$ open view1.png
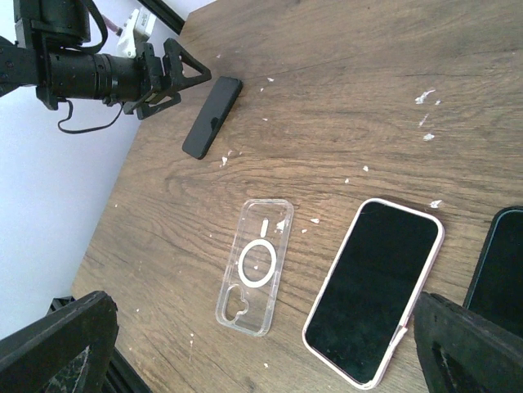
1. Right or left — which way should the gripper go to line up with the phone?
right
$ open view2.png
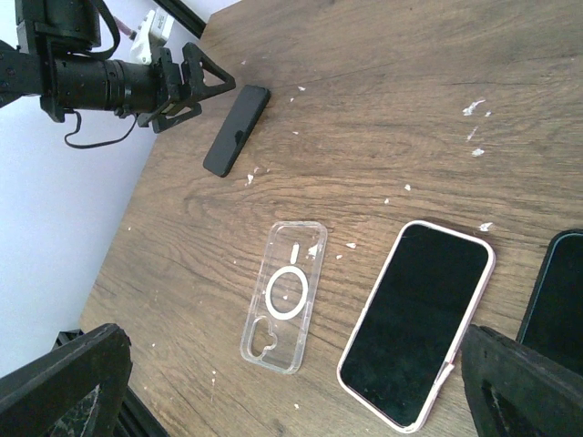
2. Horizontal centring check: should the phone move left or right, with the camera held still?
left
